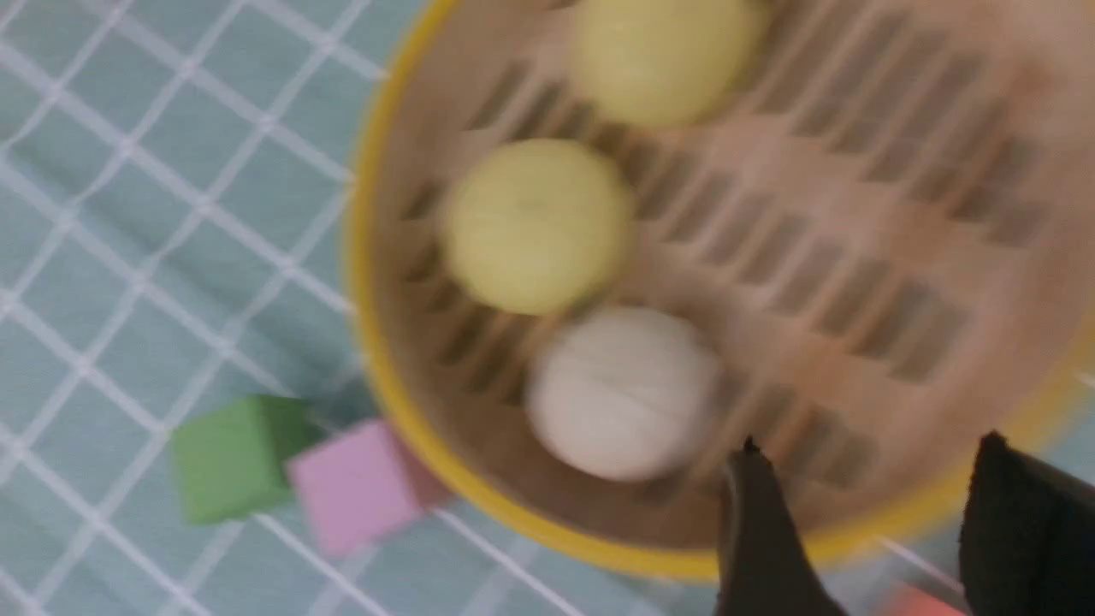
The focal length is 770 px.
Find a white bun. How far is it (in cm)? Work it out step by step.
Location: (622, 393)
Opposite edges: (536, 364), (712, 420)
Size in the image = √((712 − 536)² + (420 − 364)²) = 185 px
Actual size ≈ 5.5 cm
Depth = focal length × actual size / size in the image = 770 × 5.5 / 185 = 22.9 cm
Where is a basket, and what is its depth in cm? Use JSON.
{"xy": [401, 411], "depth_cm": 22.7}
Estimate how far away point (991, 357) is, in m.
0.234
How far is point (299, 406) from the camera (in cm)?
29.8
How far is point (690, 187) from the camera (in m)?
0.258
